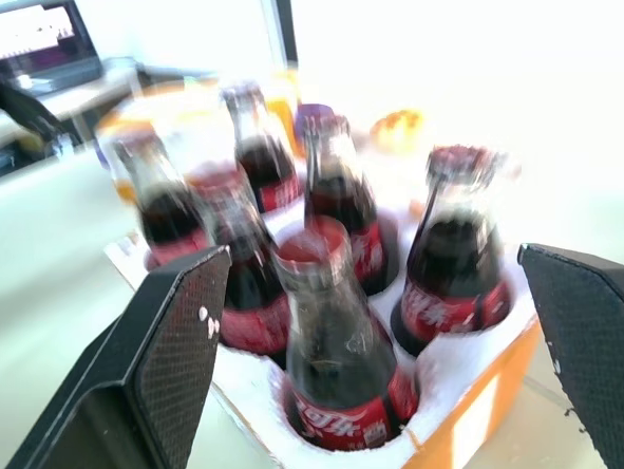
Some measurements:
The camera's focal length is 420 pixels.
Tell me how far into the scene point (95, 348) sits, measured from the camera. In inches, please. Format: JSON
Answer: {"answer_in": 2.4}
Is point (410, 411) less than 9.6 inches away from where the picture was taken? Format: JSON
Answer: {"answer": true}
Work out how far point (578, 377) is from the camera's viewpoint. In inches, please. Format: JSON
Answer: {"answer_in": 3.1}
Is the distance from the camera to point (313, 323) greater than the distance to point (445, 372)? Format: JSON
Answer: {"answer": false}
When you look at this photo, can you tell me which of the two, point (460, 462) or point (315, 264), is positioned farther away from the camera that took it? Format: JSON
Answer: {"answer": "point (460, 462)"}
